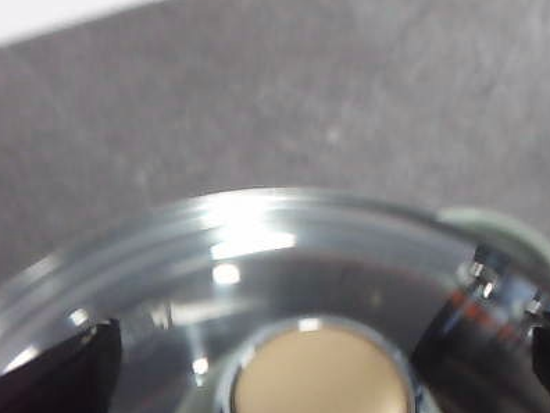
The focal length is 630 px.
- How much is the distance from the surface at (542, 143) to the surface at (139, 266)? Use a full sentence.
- In the real scene, the surface at (542, 143) and the surface at (139, 266) are separated by 0.389 m, point to point.
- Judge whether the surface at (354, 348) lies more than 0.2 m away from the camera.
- No
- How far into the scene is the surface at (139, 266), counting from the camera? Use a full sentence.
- The z-distance from the camera to the surface at (139, 266) is 0.248 m.
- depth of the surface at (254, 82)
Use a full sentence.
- The distance from the camera to the surface at (254, 82) is 0.565 m.
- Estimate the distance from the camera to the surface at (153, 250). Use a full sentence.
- Relative to the camera, the surface at (153, 250) sits at a depth of 0.251 m.
